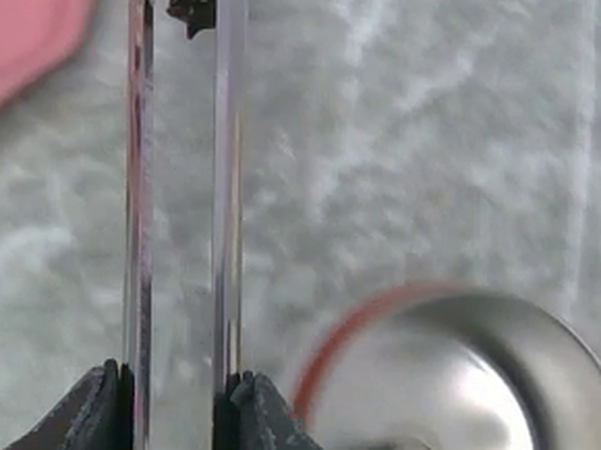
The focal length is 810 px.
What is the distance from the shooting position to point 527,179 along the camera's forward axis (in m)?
0.35

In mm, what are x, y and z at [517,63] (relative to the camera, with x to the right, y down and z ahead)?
(91, -68, 361)

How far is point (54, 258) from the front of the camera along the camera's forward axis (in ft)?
0.91

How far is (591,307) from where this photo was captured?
13.41 inches

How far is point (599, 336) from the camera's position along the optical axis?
33.8 centimetres

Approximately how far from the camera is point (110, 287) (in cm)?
28.1

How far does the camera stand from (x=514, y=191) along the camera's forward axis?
34.4 centimetres

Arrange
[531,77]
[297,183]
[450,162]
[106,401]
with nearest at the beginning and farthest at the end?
[106,401] → [297,183] → [450,162] → [531,77]

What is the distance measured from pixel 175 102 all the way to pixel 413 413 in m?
0.14

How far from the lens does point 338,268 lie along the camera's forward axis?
1.018 ft

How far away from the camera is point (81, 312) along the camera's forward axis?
27.5cm

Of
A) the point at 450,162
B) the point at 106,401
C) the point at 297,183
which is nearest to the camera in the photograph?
the point at 106,401

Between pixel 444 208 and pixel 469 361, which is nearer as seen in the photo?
pixel 469 361

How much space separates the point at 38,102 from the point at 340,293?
13.2 centimetres

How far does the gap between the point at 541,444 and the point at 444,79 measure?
150mm

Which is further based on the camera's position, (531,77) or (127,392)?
(531,77)

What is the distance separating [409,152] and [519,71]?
0.218 feet

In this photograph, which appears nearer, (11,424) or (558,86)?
(11,424)

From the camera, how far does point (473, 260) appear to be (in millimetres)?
329

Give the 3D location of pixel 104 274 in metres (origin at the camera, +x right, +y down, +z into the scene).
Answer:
(-0.069, 0.018, 0.282)

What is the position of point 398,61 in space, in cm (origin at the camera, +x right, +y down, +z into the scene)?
(3.9, -6.6, 34.3)

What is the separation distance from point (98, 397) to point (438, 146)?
0.24m

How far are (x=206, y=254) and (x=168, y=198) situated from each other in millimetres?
25
